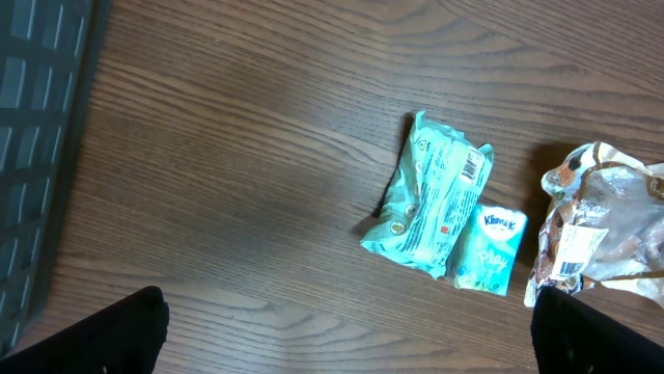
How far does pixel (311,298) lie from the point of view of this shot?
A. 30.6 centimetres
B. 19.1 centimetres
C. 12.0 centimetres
A

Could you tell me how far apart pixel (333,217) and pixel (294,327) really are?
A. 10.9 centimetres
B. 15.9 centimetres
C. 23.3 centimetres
A

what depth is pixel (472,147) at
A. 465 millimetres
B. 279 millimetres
B

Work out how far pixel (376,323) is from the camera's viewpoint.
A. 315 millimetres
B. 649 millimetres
A

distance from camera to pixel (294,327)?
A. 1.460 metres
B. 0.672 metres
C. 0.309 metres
C

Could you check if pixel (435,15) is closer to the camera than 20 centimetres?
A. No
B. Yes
A

